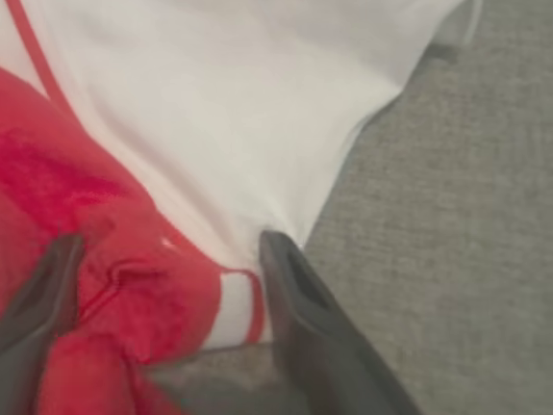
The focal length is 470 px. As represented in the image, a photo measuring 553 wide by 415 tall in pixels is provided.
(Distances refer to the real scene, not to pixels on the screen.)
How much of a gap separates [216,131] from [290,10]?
0.110 ft

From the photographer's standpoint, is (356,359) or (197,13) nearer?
(356,359)

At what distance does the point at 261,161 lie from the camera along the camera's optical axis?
0.346 ft

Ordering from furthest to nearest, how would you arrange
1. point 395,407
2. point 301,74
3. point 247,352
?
point 301,74 > point 247,352 > point 395,407

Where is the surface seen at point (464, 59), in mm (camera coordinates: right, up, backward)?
(46, 37, -130)

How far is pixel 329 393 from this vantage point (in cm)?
7.4

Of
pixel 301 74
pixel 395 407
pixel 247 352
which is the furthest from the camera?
pixel 301 74

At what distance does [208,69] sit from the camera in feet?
0.366

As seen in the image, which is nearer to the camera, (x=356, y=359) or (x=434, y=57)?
(x=356, y=359)

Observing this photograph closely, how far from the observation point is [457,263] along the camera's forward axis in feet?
0.337

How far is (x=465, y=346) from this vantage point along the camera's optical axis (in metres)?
0.095

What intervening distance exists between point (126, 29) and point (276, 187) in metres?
0.052

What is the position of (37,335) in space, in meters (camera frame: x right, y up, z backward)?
(-0.038, -0.021, -0.069)

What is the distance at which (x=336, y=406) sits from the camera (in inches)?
2.85

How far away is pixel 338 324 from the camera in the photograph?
0.082 metres

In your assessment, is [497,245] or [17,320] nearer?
[17,320]

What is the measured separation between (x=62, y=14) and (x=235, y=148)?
0.174 ft

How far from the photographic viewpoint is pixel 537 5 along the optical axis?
0.142 metres

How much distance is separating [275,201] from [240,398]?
0.132 feet

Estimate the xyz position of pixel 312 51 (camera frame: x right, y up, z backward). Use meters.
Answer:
(0.008, 0.037, -0.115)

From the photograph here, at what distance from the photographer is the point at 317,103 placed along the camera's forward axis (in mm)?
113

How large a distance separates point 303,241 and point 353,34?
0.050m

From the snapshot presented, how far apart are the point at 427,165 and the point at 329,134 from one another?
2.3 cm
